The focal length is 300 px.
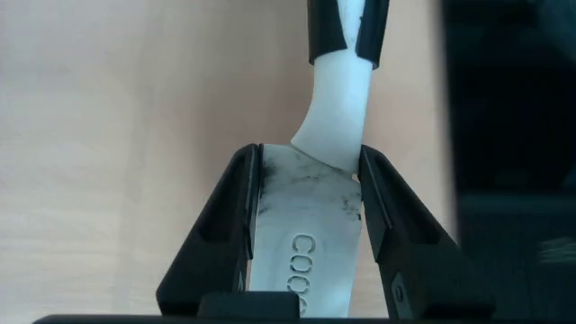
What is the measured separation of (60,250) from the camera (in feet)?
0.60

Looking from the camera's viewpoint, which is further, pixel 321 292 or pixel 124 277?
pixel 124 277

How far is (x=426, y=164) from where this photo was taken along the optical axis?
193mm

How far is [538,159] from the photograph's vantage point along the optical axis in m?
0.19

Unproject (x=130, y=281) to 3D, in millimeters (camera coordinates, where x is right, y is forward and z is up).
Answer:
(-95, 178, -74)

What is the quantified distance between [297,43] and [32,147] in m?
0.20

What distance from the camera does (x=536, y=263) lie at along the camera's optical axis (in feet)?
0.58

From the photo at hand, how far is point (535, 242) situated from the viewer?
18.0 centimetres

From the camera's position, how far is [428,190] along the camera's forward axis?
0.19 metres

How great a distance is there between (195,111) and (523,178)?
0.728ft

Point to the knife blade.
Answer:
(306, 229)

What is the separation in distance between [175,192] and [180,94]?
0.07 m

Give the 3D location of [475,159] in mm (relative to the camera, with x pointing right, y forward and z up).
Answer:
(124, 193, 0)

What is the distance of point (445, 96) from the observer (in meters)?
0.20

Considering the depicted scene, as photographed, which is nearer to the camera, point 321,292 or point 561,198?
point 321,292

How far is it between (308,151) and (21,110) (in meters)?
0.21

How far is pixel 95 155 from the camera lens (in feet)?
0.65
